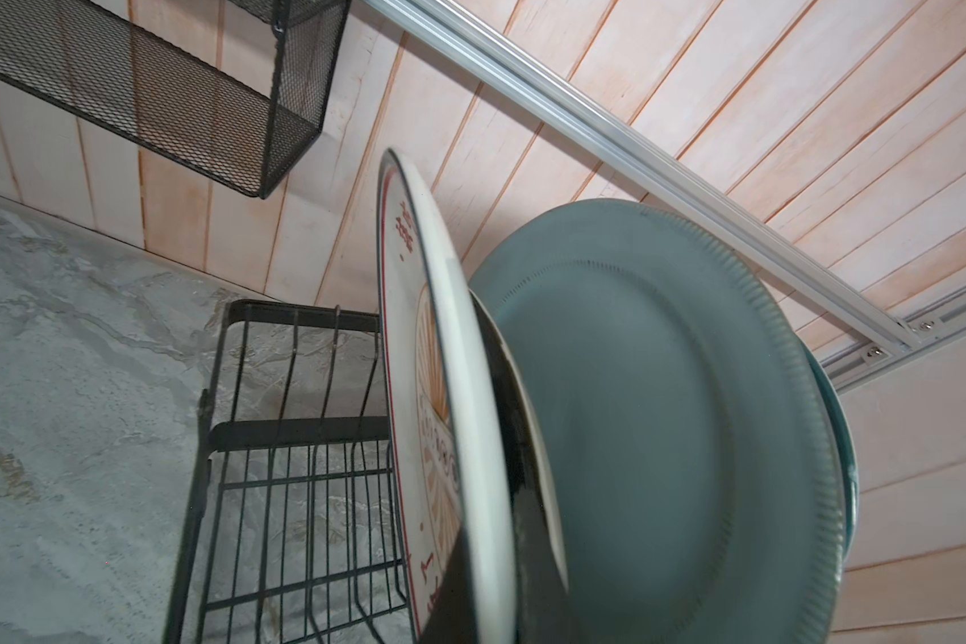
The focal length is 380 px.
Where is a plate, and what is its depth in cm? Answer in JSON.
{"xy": [419, 382], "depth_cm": 17.5}
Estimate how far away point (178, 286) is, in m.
0.444
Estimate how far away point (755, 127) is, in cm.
37.4
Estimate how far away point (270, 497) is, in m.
0.370
